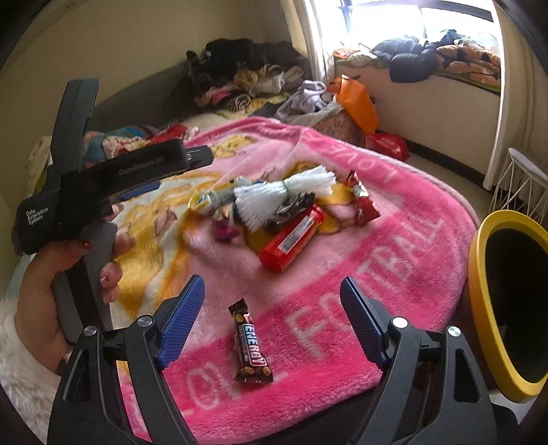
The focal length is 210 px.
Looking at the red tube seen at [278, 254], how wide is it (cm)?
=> roughly 2.8 cm
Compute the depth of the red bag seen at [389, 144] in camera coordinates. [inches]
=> roughly 47.2 in
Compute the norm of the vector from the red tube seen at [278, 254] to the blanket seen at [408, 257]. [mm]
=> roughly 145 mm
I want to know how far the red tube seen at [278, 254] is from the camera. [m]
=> roughly 0.208 m
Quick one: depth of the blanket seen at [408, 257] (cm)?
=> roughly 19.7 cm
